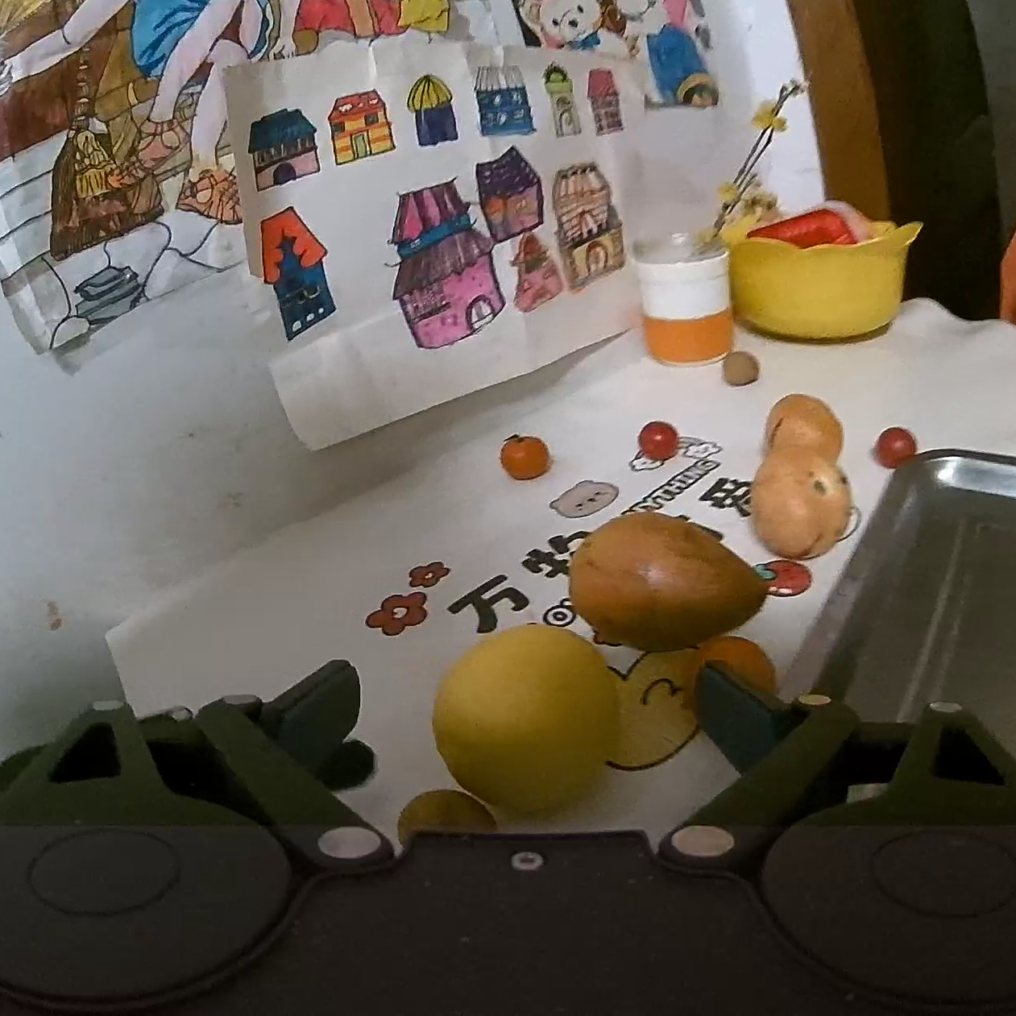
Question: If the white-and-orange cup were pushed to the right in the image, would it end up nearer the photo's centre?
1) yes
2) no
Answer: 2) no

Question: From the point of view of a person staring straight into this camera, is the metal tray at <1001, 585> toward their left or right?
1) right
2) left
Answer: 2) left

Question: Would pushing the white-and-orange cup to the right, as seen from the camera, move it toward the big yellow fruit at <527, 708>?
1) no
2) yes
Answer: 1) no

